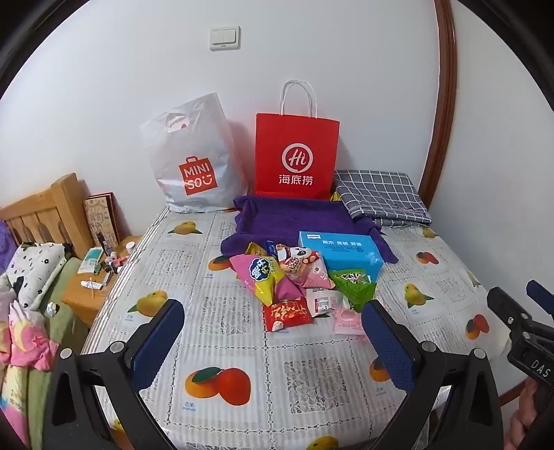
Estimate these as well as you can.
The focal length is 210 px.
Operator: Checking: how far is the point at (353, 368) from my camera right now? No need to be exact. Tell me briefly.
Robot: Maybe 237 mm.
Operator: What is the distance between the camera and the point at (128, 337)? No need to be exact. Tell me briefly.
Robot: About 243 mm from the camera.
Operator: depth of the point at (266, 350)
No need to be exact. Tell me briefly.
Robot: Depth: 263 mm.
